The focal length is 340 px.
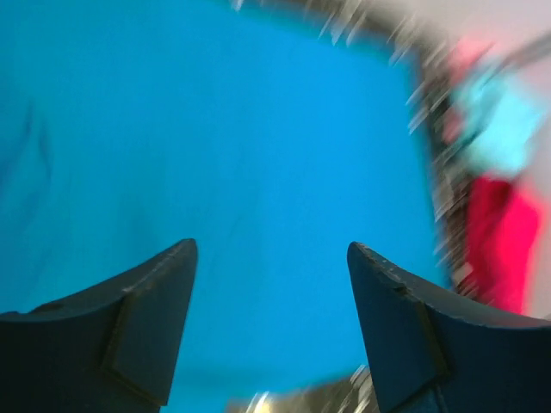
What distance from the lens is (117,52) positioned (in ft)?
1.028

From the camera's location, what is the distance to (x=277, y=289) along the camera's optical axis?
359mm

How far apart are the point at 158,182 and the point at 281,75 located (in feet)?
0.707

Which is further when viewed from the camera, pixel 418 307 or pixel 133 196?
pixel 133 196

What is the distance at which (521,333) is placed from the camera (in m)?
0.045

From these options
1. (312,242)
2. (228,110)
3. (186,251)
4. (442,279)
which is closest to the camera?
(186,251)

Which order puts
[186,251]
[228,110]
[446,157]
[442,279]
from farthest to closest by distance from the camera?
[446,157]
[442,279]
[228,110]
[186,251]

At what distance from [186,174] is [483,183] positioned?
557 mm

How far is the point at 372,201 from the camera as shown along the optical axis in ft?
1.530

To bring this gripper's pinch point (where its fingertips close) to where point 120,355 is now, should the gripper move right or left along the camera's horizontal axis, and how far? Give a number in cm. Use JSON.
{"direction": "left", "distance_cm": 3.5}

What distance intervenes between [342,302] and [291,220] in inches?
4.63

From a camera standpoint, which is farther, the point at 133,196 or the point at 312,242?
the point at 312,242

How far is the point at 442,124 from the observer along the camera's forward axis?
612 millimetres

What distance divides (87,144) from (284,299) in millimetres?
241

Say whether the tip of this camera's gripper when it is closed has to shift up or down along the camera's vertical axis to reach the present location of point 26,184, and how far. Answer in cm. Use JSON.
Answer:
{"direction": "up", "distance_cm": 3.9}

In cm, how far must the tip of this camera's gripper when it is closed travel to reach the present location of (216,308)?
19.3

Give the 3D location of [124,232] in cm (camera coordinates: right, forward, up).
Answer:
(-13.1, 28.8, -2.0)

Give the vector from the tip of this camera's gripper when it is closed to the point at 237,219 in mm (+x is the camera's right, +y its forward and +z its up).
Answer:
(-39, 200, 9)

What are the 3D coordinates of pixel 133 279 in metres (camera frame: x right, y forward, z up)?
(-0.042, 0.097, -0.020)

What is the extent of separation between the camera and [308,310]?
1.228ft

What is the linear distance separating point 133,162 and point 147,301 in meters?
0.239

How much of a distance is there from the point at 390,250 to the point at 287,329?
19.6 cm

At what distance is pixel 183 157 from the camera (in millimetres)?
331

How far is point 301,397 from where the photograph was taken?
350 mm

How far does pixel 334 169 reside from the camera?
44.0 centimetres

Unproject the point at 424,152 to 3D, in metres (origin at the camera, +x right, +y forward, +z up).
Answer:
(0.248, 0.560, 0.096)

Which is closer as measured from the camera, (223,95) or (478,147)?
(223,95)
